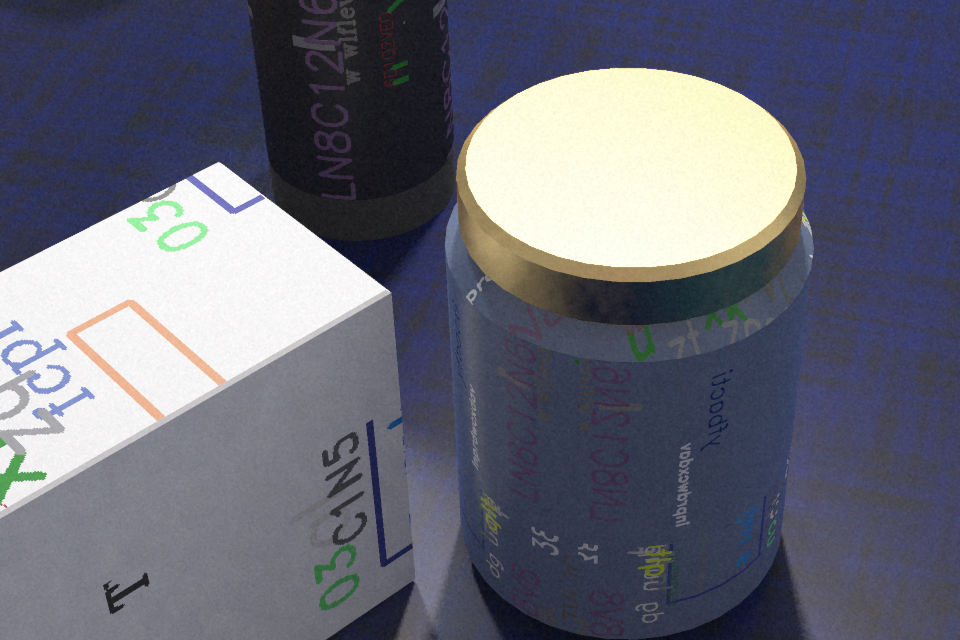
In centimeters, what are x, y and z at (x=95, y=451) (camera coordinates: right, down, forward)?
(-7.2, 2.5, 34.8)

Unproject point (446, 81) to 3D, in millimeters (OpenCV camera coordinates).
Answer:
(-10, -68, 525)

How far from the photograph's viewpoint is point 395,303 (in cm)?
51.6

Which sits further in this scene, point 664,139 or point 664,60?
point 664,60

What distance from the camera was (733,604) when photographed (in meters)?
0.42

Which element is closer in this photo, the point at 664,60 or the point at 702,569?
the point at 702,569

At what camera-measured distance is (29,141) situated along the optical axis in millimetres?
580

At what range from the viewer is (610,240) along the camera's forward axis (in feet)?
1.17

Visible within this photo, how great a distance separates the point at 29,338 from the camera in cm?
37.2

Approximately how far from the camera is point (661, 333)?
0.36 metres

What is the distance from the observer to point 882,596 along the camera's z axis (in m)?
0.43

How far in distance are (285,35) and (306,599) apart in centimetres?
16.2

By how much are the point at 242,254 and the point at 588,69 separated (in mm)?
236

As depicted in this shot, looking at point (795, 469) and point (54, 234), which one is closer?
point (795, 469)

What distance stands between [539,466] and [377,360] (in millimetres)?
41

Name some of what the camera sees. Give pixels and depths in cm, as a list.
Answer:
- jar (626, 347): 36.2 cm

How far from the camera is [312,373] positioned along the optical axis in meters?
0.38

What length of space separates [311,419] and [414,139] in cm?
15.6
